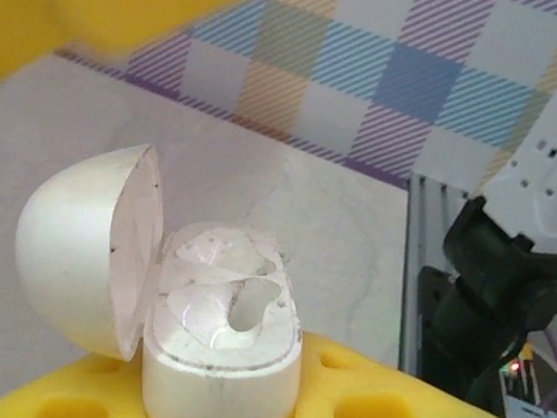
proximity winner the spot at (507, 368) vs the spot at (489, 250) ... spot at (489, 250)
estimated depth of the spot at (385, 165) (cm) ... 80.3
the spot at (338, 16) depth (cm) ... 71.2
